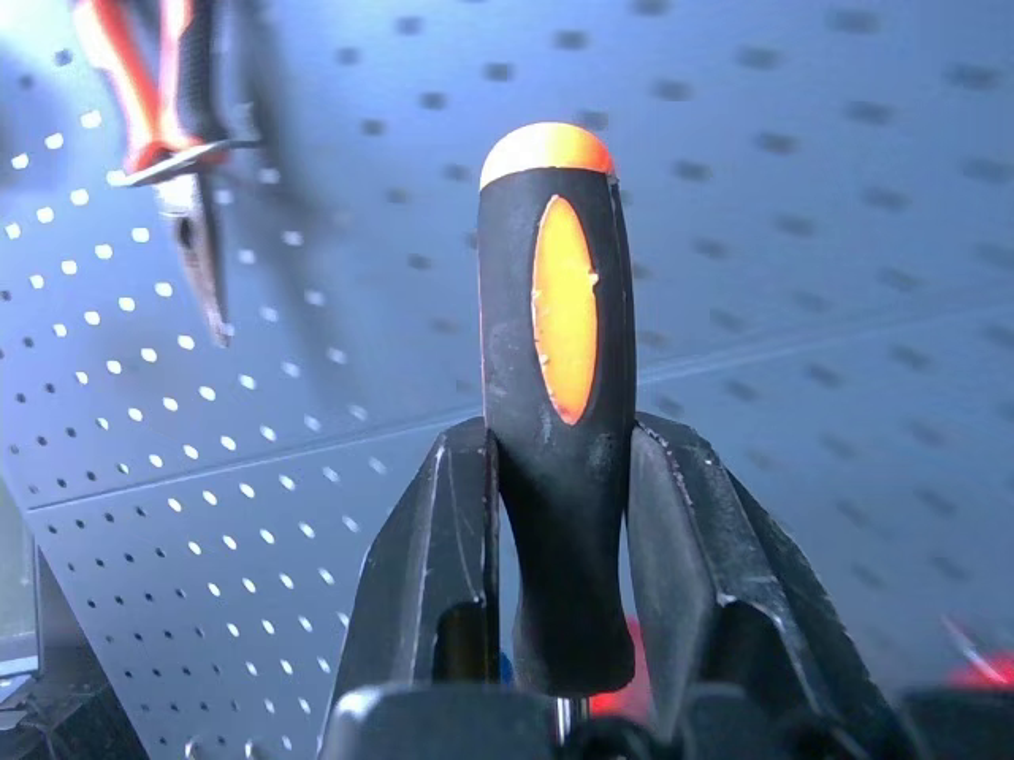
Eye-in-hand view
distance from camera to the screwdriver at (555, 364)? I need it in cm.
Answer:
8.9 cm
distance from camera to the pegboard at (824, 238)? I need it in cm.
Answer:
19.5 cm
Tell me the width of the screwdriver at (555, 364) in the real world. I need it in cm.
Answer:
2.2 cm
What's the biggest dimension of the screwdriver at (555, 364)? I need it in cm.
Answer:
8.9 cm
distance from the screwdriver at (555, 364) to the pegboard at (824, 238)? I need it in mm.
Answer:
148 mm
